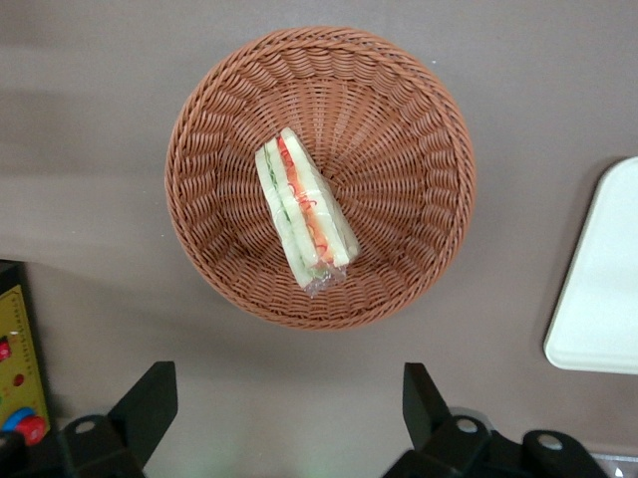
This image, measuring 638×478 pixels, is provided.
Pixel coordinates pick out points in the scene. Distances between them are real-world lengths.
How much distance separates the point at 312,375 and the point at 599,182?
0.402m

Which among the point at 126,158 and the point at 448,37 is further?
the point at 126,158

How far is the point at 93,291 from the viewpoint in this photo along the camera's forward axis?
1.553 ft

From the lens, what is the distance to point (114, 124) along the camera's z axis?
398mm

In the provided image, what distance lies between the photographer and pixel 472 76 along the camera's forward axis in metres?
0.372

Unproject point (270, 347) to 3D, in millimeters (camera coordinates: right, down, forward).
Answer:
(-66, 132, 497)

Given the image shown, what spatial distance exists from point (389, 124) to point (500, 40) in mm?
127

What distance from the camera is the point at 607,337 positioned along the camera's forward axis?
1.563ft

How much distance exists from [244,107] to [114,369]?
0.392 meters

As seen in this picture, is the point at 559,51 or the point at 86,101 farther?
the point at 86,101

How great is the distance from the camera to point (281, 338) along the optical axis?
19.35 inches

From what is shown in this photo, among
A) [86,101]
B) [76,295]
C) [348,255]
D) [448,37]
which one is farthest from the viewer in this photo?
[76,295]

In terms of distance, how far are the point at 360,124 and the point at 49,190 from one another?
0.349 meters

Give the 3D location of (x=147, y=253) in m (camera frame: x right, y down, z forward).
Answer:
(-0.205, 0.011, 0.452)

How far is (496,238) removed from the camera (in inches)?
17.06

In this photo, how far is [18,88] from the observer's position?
388 mm

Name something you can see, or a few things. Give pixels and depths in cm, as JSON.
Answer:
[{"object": "basket", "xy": [419, 169], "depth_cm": 39.4}, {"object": "tray", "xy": [603, 290], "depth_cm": 45.2}, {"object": "sandwich", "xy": [304, 208], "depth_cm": 33.0}]

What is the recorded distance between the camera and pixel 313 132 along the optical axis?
1.246 feet
